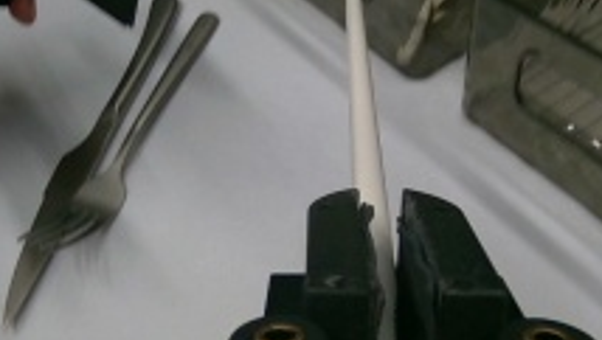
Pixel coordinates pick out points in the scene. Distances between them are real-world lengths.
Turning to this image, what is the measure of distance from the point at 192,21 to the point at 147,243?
0.16 meters

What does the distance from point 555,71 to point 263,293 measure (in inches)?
5.83

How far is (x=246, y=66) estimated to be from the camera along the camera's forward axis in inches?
13.77

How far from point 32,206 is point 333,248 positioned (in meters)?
0.26

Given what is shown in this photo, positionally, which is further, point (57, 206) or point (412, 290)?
point (57, 206)

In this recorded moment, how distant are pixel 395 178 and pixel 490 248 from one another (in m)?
0.06

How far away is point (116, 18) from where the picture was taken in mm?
294

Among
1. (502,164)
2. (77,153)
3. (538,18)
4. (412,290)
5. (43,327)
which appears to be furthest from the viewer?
(77,153)

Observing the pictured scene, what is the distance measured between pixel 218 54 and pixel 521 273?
211 millimetres

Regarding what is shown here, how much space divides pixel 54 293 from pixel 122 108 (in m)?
0.11

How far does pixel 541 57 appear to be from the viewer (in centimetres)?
23.4

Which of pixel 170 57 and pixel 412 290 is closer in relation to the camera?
pixel 412 290

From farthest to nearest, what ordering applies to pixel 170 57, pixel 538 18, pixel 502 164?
pixel 170 57, pixel 502 164, pixel 538 18

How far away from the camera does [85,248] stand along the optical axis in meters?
0.28

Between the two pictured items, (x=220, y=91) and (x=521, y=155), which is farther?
(x=220, y=91)

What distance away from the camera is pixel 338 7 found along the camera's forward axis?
1.140 feet

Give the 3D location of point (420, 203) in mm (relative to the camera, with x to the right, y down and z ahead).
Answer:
(18, 5, 94)

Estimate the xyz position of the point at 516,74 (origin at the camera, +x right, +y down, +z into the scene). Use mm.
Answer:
(88, -39, 250)

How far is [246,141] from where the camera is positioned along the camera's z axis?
31.2 centimetres

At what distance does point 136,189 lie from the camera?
301 millimetres

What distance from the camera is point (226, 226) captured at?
10.99 inches

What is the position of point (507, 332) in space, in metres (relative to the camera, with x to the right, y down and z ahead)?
(0.023, 0.018, 0.068)

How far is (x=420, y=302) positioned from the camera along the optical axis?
0.252ft
